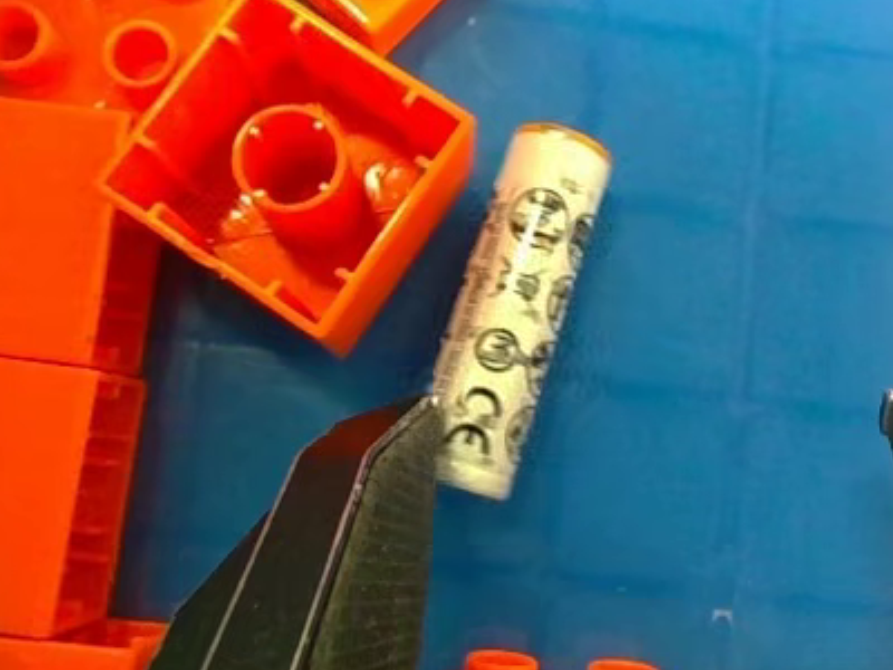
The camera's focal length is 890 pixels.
camera range to the battery (m):
0.113
gripper opening for the battery (m):
0.014
true length of the battery (m):
0.049
